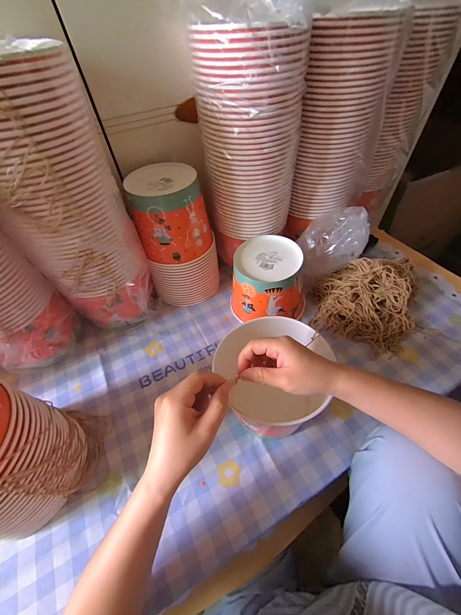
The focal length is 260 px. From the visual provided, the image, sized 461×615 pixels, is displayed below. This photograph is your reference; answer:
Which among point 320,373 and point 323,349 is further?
point 323,349

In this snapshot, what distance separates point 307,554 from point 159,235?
0.701 m

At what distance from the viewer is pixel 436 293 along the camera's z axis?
0.599 meters

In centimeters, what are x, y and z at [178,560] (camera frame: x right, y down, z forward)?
(-6.7, 32.7, 33.0)

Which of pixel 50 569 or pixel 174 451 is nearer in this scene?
pixel 174 451

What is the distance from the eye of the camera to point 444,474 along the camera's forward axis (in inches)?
11.17

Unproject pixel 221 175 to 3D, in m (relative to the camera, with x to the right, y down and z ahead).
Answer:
(-0.016, -0.229, 0.443)

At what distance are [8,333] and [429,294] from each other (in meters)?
0.843

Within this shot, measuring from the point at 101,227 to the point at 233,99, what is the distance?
26.0cm

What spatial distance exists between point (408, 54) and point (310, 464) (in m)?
0.711

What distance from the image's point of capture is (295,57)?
33.7 centimetres

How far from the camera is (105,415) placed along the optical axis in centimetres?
45.2

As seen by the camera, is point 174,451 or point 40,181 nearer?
point 174,451

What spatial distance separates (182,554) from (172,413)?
244mm

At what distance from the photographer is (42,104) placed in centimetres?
27.5

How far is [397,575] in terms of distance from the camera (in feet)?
0.999

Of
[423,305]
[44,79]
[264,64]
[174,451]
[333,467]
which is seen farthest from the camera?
[423,305]

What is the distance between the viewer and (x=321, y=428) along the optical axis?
42.2cm

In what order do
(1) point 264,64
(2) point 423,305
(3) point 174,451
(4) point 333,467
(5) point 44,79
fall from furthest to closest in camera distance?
(2) point 423,305 > (4) point 333,467 > (1) point 264,64 > (5) point 44,79 > (3) point 174,451

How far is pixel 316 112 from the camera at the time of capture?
1.423 ft

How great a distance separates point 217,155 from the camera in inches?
16.72

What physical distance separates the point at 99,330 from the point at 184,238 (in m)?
0.291

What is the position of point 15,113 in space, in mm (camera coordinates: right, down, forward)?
(-220, -199, 262)
